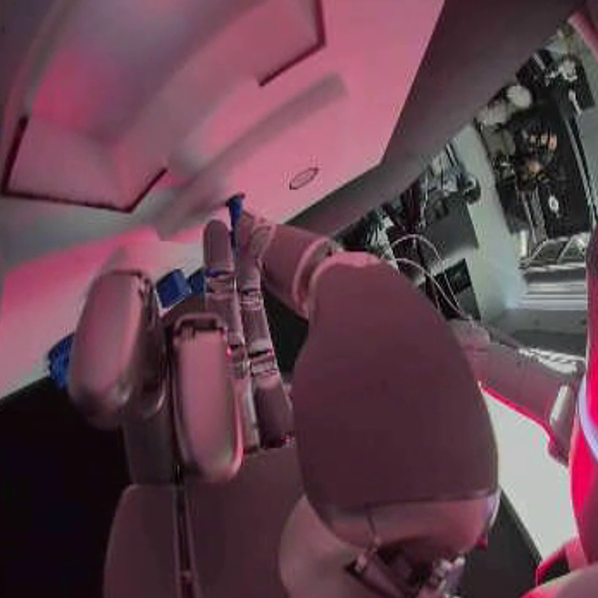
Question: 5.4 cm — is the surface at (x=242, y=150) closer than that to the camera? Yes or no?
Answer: No.

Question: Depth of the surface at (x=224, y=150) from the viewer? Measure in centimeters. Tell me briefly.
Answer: Seen from the camera, the surface at (x=224, y=150) lies at a depth of 8.6 cm.

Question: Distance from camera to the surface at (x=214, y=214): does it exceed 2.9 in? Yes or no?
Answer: Yes.

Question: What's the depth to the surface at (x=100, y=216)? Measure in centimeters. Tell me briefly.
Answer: Looking through the camera, the surface at (x=100, y=216) is about 7.1 cm away.

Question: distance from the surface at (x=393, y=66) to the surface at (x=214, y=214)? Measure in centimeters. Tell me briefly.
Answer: The real-world distance between the surface at (x=393, y=66) and the surface at (x=214, y=214) is approximately 11.6 cm.

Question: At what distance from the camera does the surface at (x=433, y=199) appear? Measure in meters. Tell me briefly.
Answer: The surface at (x=433, y=199) has a depth from the camera of 1.304 m.

